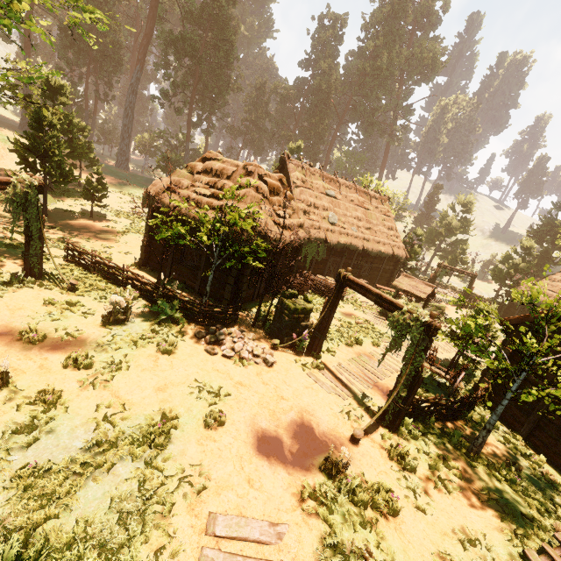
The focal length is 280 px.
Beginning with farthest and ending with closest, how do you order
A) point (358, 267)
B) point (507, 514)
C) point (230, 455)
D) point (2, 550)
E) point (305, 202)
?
point (358, 267) → point (305, 202) → point (507, 514) → point (230, 455) → point (2, 550)

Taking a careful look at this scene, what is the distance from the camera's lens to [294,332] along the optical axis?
1111 cm

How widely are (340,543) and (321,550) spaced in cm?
35

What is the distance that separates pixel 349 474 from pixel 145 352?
251 inches

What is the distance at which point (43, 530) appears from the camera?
4090 millimetres

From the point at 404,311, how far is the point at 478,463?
4828 mm

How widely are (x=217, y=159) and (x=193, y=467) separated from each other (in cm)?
1286

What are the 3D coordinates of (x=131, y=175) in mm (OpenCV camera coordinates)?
(-21221, -14961, 40062)

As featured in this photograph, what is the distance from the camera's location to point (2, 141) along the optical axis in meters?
28.8

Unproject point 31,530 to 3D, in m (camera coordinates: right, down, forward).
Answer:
(-3.49, 3.50, 3.92)

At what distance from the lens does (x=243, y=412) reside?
7352 mm

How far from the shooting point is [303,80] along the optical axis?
55.8 metres

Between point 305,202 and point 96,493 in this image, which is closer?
point 96,493

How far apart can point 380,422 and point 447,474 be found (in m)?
1.97

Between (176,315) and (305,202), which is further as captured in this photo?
(305,202)

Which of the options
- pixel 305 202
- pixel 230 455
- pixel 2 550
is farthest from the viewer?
pixel 305 202

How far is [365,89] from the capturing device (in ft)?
187

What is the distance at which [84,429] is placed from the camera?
5703 millimetres

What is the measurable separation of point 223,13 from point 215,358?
169ft

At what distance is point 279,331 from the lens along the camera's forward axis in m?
11.1

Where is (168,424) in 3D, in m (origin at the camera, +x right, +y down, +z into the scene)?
(-2.41, 3.11, 6.05)

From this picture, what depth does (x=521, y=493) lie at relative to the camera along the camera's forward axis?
748cm

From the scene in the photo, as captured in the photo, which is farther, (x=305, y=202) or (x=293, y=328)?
(x=305, y=202)
